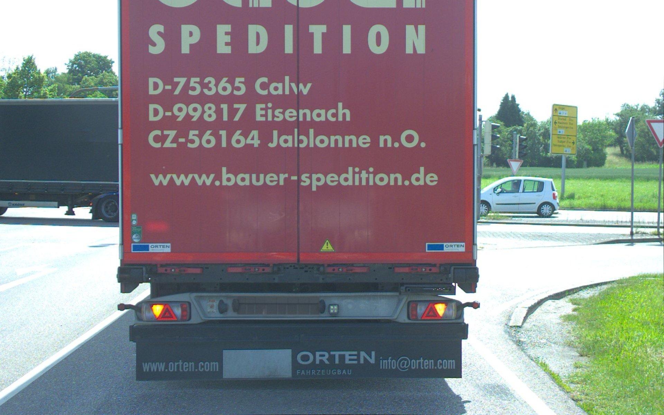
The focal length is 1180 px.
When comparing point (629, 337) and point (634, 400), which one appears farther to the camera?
point (629, 337)

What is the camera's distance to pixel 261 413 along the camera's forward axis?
783cm

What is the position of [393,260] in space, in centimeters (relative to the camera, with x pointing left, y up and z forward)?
(-45, -40, 837)

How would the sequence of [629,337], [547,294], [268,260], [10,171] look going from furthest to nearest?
[10,171] → [547,294] → [629,337] → [268,260]

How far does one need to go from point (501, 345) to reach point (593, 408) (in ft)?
9.55

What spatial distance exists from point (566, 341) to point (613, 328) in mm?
964

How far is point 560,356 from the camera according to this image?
36.7ft

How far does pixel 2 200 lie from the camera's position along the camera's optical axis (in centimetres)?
3981

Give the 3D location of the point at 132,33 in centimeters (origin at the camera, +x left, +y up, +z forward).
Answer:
(138, 118, 831)

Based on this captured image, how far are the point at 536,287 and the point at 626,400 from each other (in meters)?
8.92

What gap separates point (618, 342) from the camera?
37.5 feet

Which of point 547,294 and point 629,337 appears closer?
point 629,337

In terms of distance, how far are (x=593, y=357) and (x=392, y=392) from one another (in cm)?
304

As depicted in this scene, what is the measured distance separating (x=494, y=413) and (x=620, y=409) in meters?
0.94

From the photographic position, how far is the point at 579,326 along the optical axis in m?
13.1

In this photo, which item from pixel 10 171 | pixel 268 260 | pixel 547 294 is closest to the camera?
pixel 268 260

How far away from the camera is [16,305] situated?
14066 mm

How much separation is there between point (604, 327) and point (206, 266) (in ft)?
19.8

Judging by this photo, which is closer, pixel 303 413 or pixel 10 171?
pixel 303 413

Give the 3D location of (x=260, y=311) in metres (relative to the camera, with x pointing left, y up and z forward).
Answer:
(0.50, -0.77, 8.57)

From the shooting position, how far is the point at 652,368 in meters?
9.62

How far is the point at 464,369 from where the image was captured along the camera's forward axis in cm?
845

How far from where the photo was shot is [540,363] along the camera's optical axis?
10343mm
